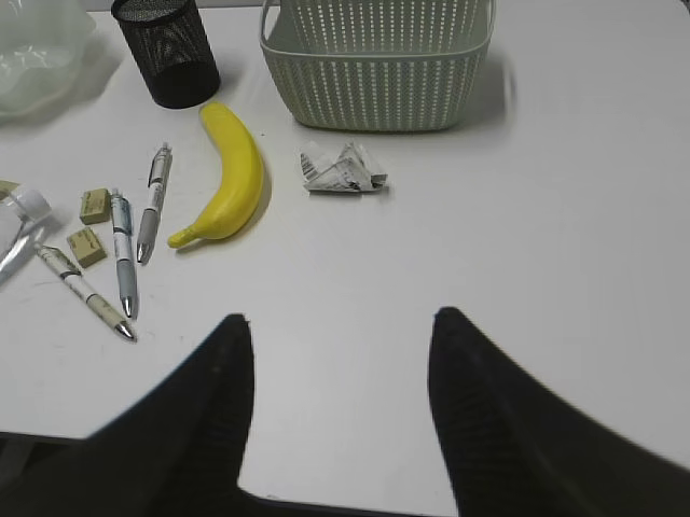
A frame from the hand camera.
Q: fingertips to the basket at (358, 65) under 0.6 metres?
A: Yes
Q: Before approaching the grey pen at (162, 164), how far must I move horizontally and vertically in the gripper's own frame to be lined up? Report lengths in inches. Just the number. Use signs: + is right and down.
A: (-6.5, 2.9)
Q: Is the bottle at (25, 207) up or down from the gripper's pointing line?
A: down
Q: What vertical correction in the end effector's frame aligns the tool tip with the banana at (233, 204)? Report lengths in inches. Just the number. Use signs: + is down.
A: 3.2
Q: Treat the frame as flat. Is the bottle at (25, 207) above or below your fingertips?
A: Above
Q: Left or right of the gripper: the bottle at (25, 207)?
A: left
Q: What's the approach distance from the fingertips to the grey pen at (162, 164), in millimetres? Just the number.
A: 398
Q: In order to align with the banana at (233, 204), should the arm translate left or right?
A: left
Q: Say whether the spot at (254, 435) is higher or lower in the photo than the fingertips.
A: Lower
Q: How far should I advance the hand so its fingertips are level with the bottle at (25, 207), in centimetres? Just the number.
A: 32.7
